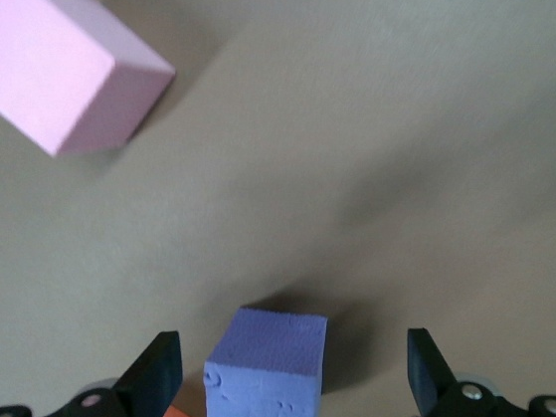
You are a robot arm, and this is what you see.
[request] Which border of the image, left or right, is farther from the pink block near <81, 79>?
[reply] right
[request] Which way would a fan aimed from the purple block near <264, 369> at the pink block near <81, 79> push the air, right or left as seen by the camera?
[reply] left
